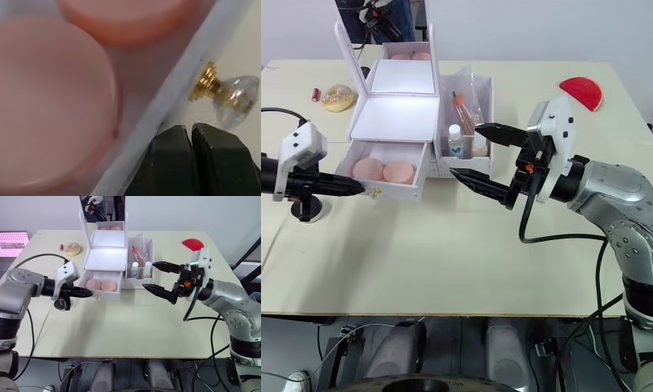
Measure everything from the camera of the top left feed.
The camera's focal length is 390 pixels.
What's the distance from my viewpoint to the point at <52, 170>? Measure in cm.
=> approximately 9.0 cm
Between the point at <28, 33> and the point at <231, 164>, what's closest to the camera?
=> the point at <231, 164>
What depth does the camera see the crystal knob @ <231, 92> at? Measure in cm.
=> approximately 9.3 cm
